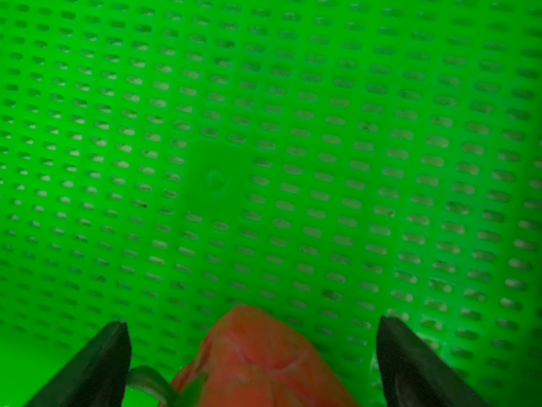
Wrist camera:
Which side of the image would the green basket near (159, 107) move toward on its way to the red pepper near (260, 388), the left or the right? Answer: Right.
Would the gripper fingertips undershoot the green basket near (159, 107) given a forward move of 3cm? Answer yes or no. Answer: Yes.
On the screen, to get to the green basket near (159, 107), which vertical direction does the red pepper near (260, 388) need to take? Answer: Up.
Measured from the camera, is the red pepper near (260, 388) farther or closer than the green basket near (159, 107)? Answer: Closer.
